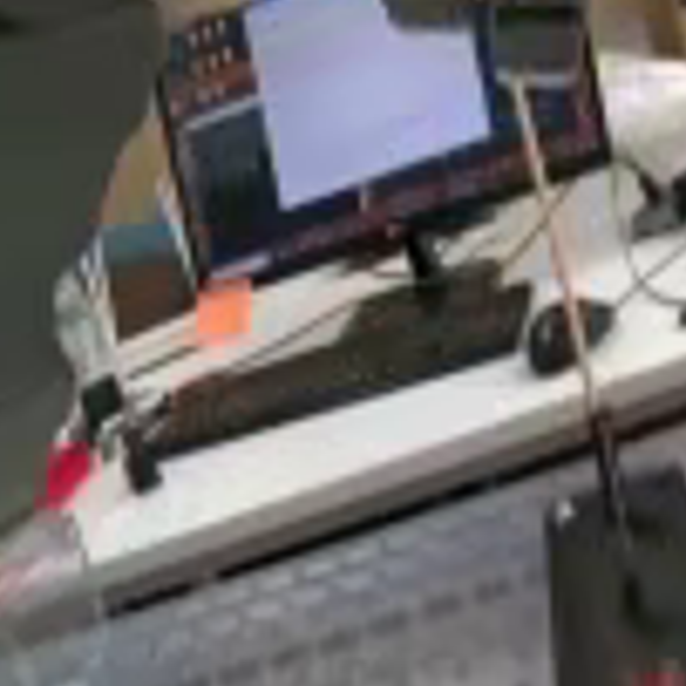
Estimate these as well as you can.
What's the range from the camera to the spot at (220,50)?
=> ~118.4 centimetres
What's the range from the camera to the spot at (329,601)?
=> ~46.9 centimetres
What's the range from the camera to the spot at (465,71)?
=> ~108.5 centimetres
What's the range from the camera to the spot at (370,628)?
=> ~43.3 centimetres
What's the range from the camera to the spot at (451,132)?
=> ~109.7 centimetres
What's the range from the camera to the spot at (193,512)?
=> ~86.6 centimetres
